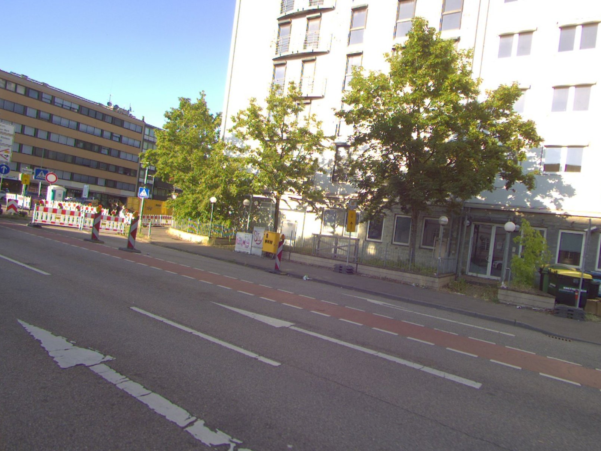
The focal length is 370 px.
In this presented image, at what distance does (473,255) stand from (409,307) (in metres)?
10.2

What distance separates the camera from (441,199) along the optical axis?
16518 mm

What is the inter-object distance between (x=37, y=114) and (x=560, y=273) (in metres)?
73.4

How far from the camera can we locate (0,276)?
7.20m

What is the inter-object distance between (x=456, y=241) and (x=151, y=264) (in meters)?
14.6

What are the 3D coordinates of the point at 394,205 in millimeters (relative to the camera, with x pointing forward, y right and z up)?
(20837, 5396, 1105)

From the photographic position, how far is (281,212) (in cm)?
2523

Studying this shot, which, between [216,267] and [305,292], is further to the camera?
[216,267]

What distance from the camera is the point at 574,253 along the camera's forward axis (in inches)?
636

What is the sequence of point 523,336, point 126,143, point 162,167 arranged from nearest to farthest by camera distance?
point 523,336 < point 162,167 < point 126,143

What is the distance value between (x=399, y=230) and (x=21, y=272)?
1715 centimetres

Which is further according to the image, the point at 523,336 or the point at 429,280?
the point at 429,280

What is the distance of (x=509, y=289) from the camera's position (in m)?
12.3

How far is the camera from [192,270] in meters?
11.7

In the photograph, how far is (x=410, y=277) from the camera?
1440 cm

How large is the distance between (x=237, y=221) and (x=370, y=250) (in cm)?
1058

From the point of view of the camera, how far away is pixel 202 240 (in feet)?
72.7

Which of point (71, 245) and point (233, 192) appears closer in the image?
point (71, 245)

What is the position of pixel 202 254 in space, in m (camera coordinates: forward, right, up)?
(17.39, -4.49, -1.29)

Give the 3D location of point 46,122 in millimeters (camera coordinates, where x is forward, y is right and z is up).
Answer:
(63250, -40912, 15949)

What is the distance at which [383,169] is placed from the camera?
1425 centimetres

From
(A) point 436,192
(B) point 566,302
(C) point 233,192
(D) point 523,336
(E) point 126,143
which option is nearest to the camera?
(D) point 523,336

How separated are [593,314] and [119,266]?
593 inches
